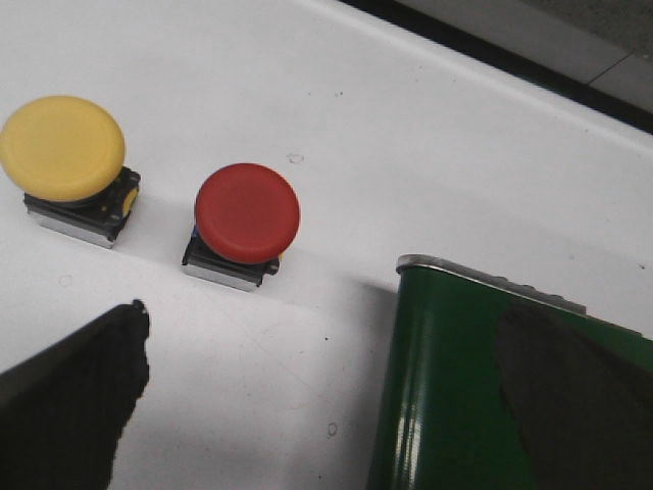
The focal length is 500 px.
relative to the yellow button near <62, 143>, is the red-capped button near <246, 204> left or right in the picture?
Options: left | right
right
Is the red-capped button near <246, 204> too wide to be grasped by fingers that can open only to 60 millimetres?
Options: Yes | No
No
